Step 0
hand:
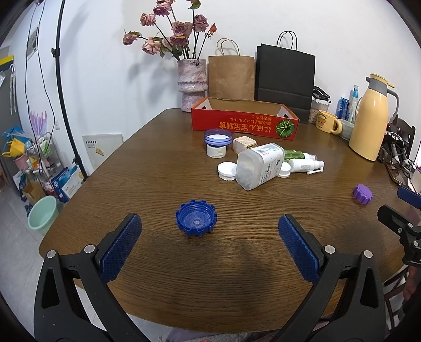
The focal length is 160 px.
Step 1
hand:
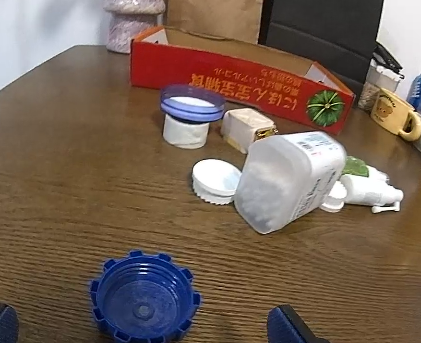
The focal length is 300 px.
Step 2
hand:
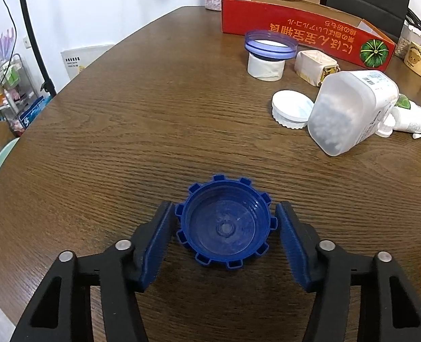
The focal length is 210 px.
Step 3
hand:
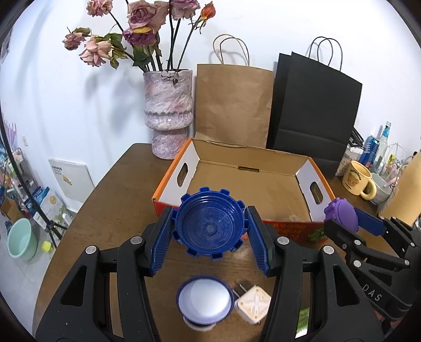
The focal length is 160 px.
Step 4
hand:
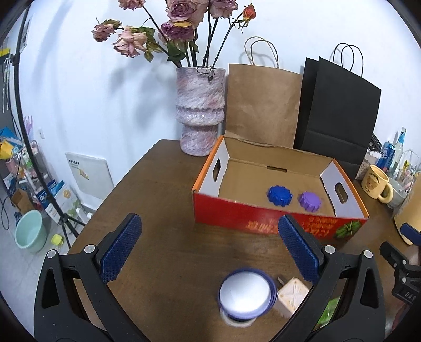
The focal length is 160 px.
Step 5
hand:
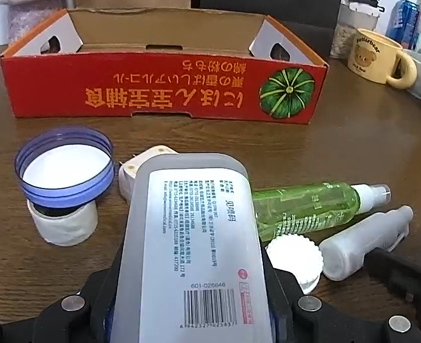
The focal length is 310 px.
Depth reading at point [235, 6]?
The distance between the lens and point [235, 6] is 442 mm.

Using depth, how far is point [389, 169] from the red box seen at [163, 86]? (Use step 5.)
The direct distance between point [389, 169] and the red box seen at [163, 86] works out to 240 mm.

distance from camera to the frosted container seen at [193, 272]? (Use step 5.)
The depth of the frosted container seen at [193, 272] is 69 mm.

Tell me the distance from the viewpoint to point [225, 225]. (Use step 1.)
From where the picture was taken, point [225, 225] is about 209 mm away.

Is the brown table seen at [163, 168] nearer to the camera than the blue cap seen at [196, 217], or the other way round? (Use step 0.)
Looking at the blue cap seen at [196, 217] and the brown table seen at [163, 168], what sits nearer the lens is the blue cap.

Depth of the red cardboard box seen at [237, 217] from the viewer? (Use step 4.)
The z-distance from the camera to the red cardboard box seen at [237, 217] is 230 mm.

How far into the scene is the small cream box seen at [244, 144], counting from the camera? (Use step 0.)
The camera sees the small cream box seen at [244, 144] at a depth of 345 mm.

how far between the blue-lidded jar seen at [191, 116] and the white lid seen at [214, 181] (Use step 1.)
Measured point to point, the blue-lidded jar seen at [191, 116] and the white lid seen at [214, 181] are 80 mm apart.

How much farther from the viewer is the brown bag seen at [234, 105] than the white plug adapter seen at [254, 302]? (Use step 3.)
From the camera, the brown bag seen at [234, 105] is more distant than the white plug adapter seen at [254, 302] by 249 mm.

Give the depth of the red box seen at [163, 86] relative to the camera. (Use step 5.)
The estimated depth of the red box seen at [163, 86] from the camera is 276 mm.

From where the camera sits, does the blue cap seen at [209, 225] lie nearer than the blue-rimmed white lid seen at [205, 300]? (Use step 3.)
Yes

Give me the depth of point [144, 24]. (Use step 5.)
The distance between the lens and point [144, 24] is 435 mm.

